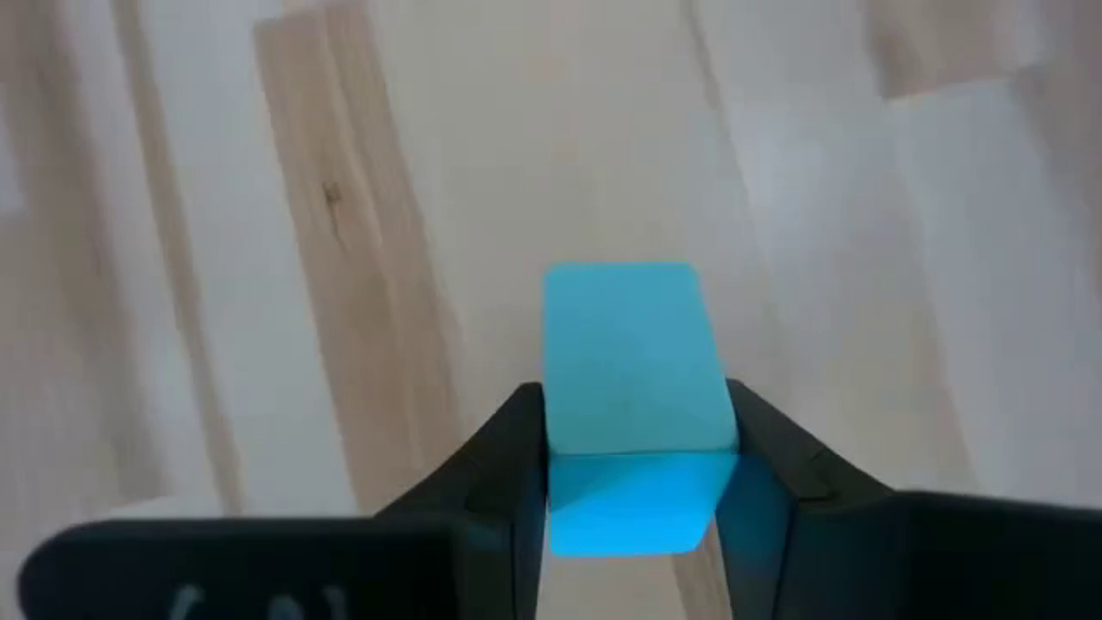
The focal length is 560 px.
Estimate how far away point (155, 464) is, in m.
0.175
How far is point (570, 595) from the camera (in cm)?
16.2
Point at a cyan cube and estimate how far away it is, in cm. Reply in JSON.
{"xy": [641, 415], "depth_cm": 8.4}
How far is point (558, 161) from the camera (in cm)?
16.1
